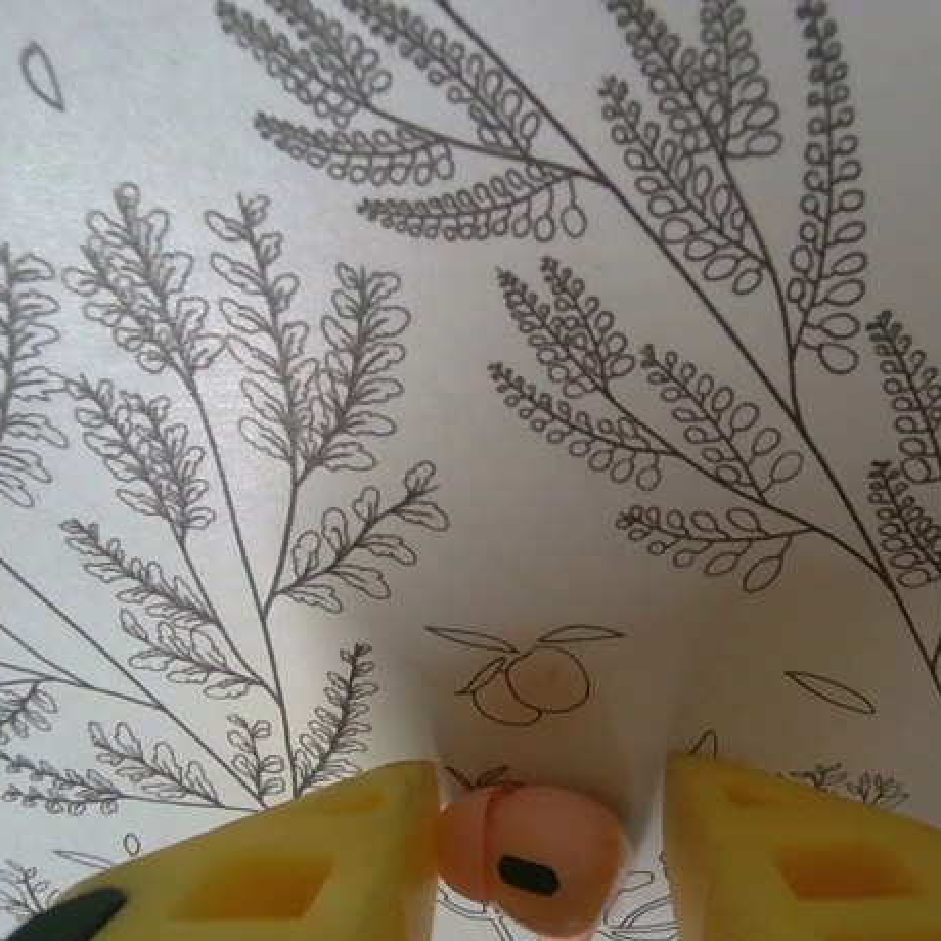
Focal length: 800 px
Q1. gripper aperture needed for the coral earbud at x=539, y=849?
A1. Roughly 1.9 centimetres

